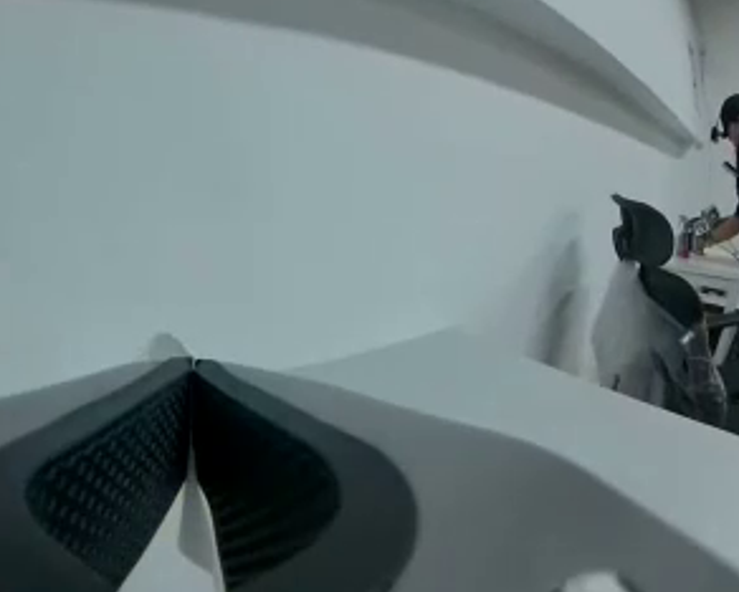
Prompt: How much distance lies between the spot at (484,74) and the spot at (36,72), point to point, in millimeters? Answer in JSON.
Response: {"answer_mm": 955}

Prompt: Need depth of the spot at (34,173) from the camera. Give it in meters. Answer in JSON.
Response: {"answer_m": 0.333}

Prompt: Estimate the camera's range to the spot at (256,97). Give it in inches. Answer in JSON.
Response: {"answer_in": 20.1}

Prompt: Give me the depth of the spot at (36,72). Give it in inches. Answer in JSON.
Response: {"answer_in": 11.3}

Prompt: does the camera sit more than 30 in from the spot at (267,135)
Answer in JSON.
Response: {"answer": false}

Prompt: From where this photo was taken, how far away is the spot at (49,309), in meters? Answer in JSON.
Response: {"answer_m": 0.406}

